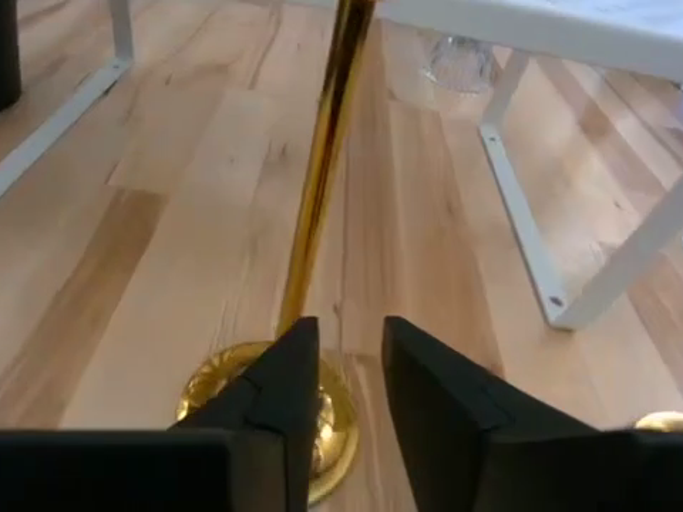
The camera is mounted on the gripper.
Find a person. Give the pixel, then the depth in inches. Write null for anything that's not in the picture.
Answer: null
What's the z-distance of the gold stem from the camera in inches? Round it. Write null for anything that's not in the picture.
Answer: 4
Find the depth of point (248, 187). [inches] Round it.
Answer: 11
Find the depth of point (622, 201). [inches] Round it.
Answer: 15
